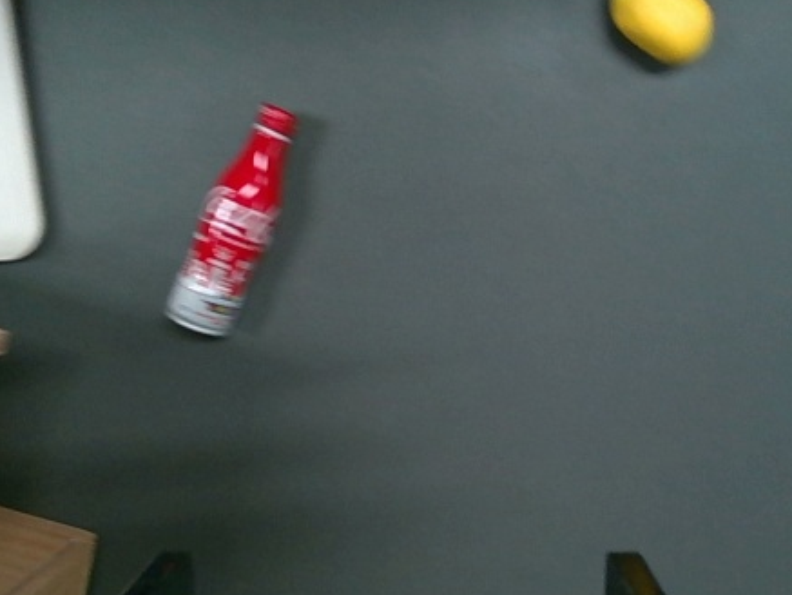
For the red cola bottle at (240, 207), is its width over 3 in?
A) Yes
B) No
B)
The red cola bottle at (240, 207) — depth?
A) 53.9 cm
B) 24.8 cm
A)
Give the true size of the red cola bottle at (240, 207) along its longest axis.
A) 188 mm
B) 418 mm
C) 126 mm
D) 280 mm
A)
